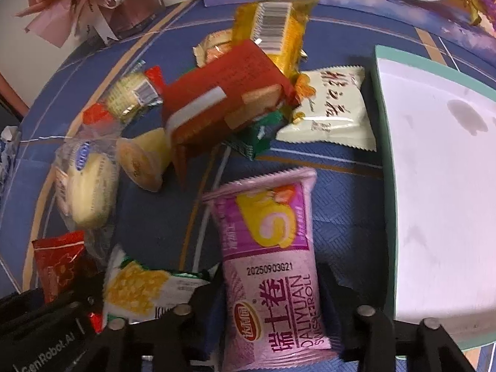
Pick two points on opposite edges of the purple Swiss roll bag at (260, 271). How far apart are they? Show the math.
Actual span ≈ 4.3 cm
Endpoints: (223, 275), (316, 265)
Span in pixels = √((316 − 223)² + (275 − 265)²) = 94 px
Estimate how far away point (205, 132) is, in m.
0.103
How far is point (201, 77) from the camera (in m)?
0.102
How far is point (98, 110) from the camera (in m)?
0.187
